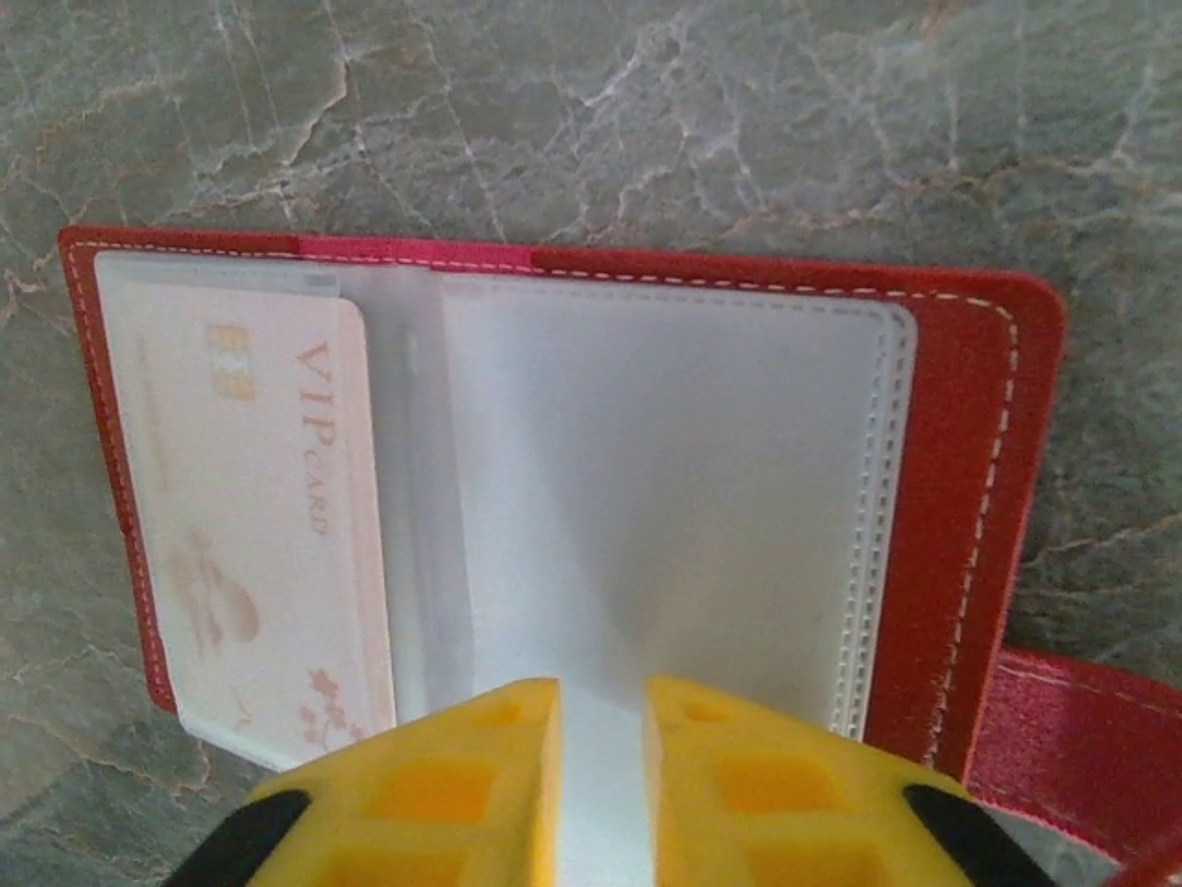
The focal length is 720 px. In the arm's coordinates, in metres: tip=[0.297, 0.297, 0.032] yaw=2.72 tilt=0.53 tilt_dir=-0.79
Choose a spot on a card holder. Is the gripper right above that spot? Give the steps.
Card holder: pixel (739, 518)
Where the gripper would land: (631, 673)
Offset right in the picture ≈ 0.014 m
Offset up in the picture ≈ 0.025 m
Picture right, in the arm's axes = (cos(yaw), sin(yaw)) = (cos(2.72), sin(2.72)) = (-0.912, 0.409)
Picture up, in the arm's axes = (-sin(yaw), cos(yaw)) = (-0.409, -0.912)
Move = offset right * picture right + offset up * picture up = 0.014 * (-0.912, 0.409) + 0.025 * (-0.409, -0.912) = (-0.023, -0.017) m
New position = tip + move = (0.297, 0.297) + (-0.023, -0.017) = (0.274, 0.280) m
Length of the move = sqrt((-0.023)^2 + (-0.017)^2) = 0.029 m
Lined up (within 0.02 m)? 0.029 >= 0.02, so no
